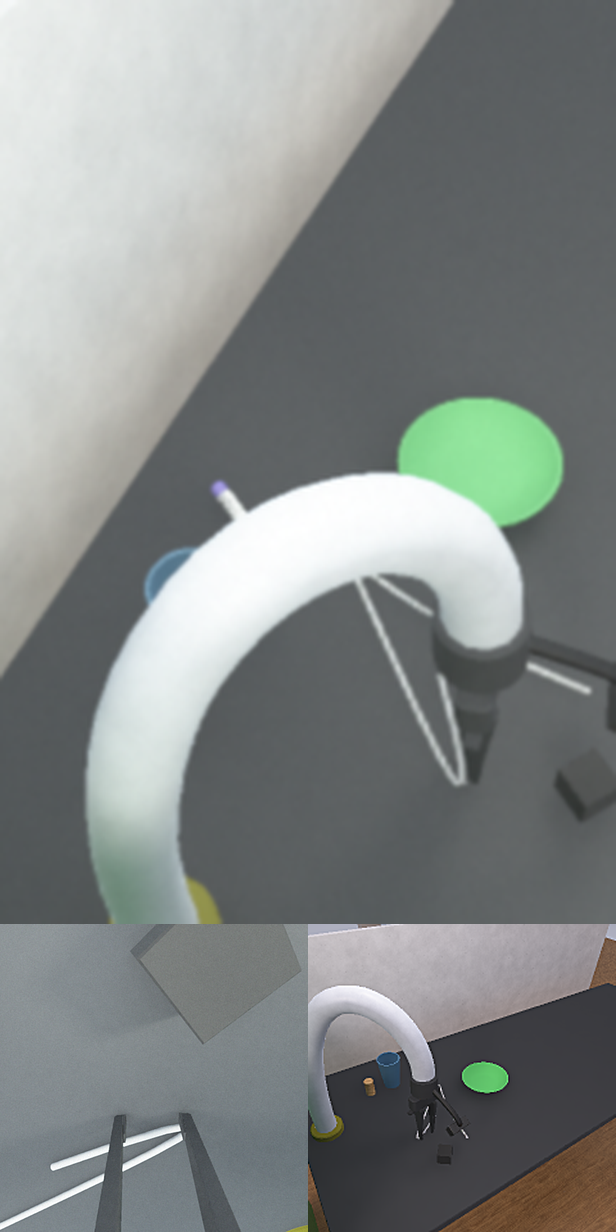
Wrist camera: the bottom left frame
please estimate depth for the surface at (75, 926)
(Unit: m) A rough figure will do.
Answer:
0.09 m
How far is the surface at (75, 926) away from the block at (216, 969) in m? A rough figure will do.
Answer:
0.06 m
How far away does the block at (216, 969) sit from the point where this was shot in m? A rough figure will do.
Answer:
0.07 m
